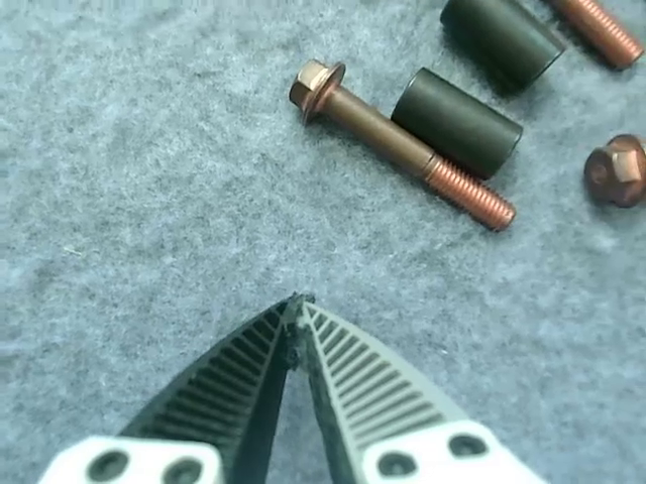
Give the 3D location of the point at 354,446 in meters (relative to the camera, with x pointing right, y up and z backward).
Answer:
(0.005, -0.035, -0.079)

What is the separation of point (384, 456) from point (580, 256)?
95 millimetres

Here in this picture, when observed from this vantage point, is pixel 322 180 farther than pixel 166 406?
Yes

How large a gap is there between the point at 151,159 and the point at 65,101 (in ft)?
0.12

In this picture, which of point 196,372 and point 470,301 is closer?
point 196,372

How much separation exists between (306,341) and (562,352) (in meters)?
0.07

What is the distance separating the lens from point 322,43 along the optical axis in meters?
0.14

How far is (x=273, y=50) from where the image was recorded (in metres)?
0.14

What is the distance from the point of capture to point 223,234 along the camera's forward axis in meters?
0.14

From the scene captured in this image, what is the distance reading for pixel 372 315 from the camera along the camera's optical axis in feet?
0.44

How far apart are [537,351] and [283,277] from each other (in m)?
0.08

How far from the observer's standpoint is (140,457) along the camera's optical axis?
7.1 centimetres

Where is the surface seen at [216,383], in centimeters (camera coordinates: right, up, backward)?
(-2.3, -3.0, -9.6)

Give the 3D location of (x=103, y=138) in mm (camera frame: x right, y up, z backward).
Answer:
(-70, 33, -144)

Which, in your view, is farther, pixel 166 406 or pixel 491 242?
pixel 491 242

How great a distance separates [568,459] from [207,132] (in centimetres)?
14.4

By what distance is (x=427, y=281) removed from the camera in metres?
0.14

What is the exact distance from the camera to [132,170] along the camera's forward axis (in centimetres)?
14.3

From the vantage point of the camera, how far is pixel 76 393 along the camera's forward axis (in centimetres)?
13.7

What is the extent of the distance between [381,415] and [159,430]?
0.133ft

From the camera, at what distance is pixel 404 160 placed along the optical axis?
133mm
